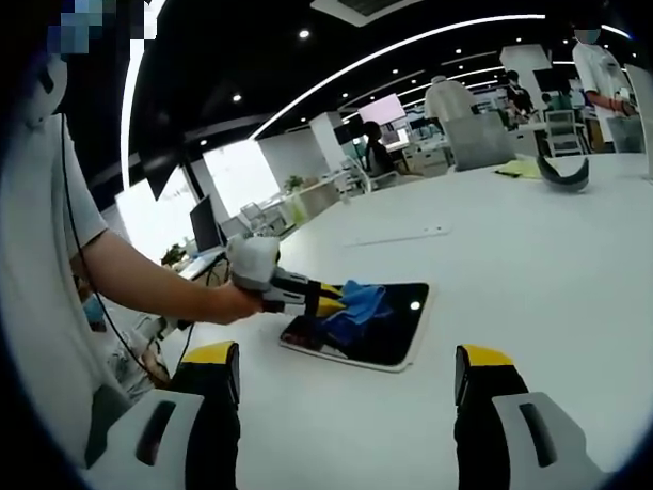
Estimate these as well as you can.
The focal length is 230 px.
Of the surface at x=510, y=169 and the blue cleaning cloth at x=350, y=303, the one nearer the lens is the blue cleaning cloth at x=350, y=303.
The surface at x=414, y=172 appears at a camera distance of 2531 millimeters.
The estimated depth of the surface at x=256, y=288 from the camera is 314 millimeters.
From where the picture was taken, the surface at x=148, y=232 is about 3322 millimeters away.
